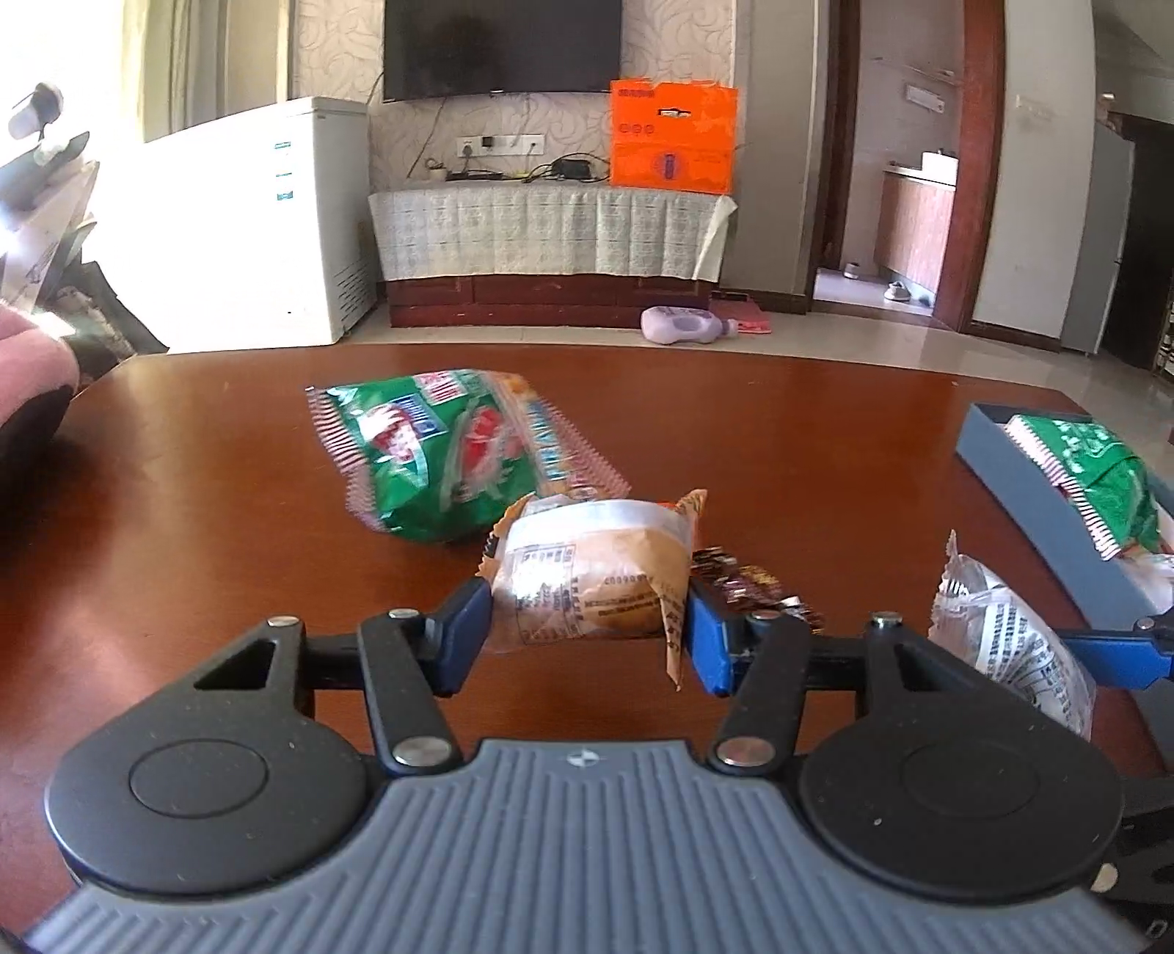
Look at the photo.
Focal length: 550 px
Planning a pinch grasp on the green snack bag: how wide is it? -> Approx. 0.077 m
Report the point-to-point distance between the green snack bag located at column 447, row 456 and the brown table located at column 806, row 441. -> Approx. 0.233 m
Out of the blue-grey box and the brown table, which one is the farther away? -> The brown table
